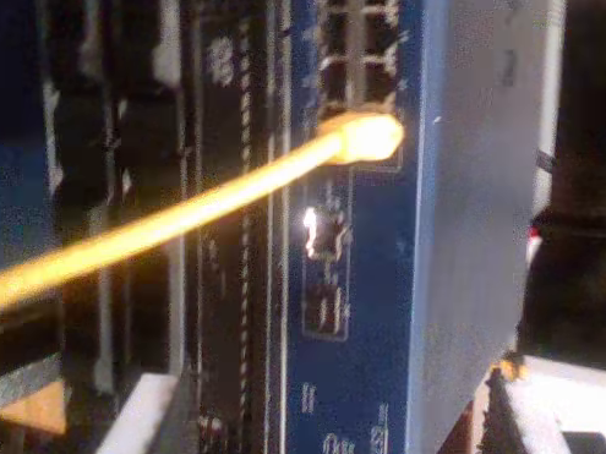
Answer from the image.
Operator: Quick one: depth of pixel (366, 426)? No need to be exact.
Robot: around 10 in
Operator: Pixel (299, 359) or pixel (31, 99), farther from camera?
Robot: pixel (31, 99)
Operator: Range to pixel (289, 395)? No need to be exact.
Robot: around 10 in
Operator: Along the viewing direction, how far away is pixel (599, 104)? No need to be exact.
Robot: around 33 in
